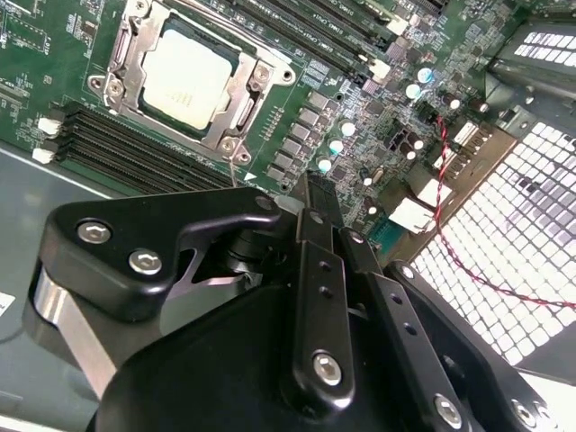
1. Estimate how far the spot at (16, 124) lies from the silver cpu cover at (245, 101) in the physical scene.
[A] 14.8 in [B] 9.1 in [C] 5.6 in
[C]
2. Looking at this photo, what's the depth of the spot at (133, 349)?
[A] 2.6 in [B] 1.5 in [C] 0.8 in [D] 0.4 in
[A]
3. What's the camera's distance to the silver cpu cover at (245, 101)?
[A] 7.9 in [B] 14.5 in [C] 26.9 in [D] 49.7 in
[A]
